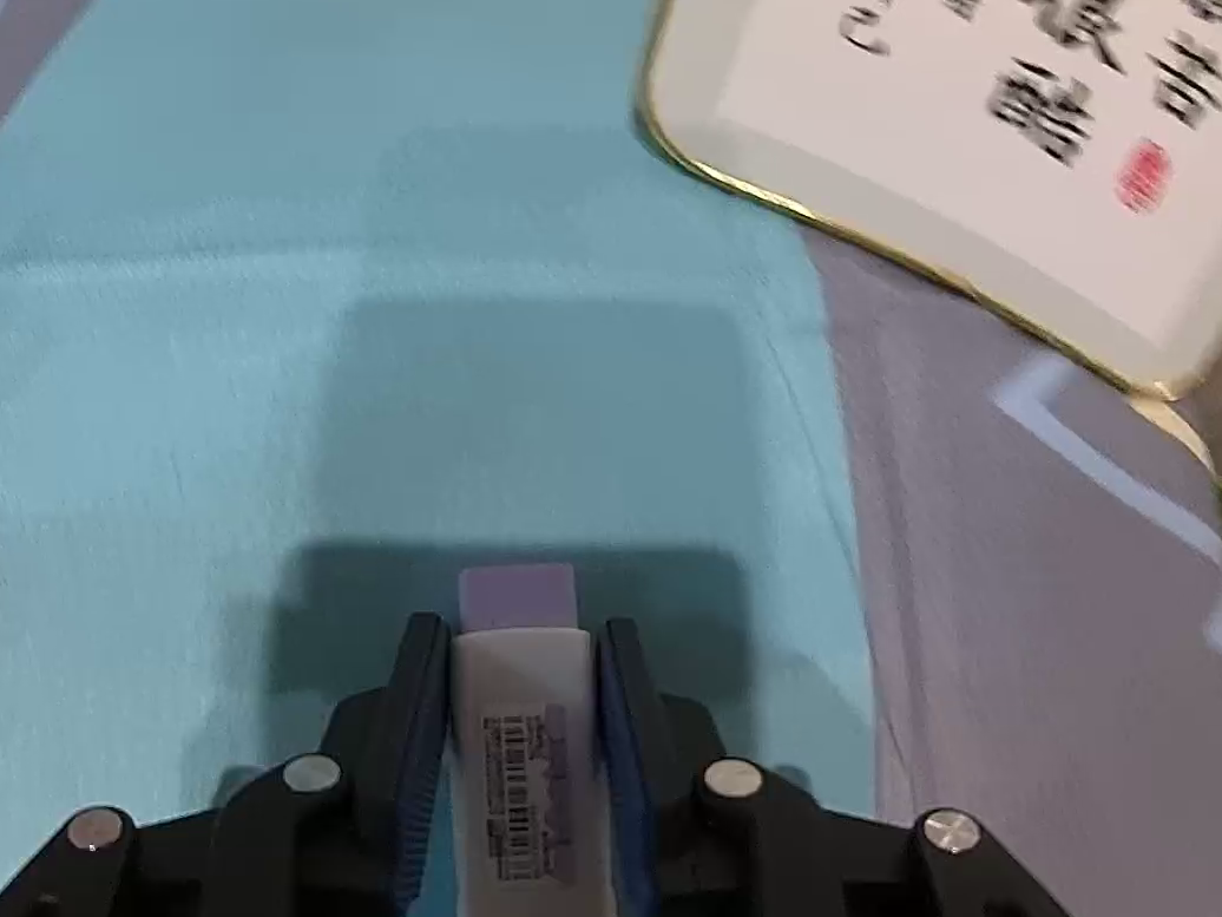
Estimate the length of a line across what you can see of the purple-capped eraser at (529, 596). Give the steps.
True size ≈ 1.9 cm
Edge pixels: (458, 599), (575, 595)
Size in pixels = √((575 − 458)² + (599 − 595)²) = 117 px
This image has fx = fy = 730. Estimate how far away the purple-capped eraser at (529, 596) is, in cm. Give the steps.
Depth = focal length × true size ÷ size in pixels = 730 × 1.9 ÷ 117 = 11.9 cm
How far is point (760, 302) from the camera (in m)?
0.163
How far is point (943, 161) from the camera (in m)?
0.150
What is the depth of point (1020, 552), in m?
0.143
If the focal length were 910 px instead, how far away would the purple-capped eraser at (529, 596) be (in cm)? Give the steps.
Depth = focal length × true size ÷ size in pixels = 910 × 1.9 ÷ 117 = 14.8 cm
